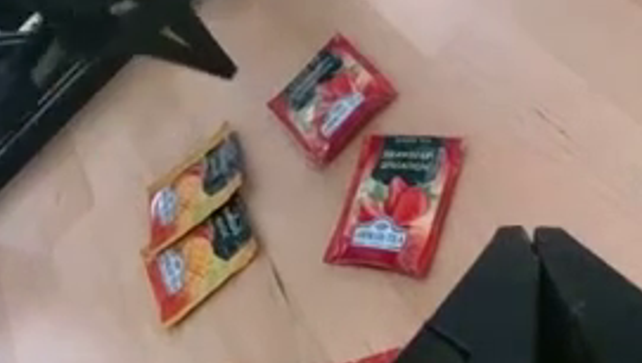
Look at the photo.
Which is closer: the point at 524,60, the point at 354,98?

the point at 524,60

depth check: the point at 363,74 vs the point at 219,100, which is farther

the point at 219,100

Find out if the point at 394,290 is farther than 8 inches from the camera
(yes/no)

yes

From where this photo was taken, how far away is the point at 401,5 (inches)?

approx. 18.8 inches

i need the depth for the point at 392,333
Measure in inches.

approx. 14.8 inches

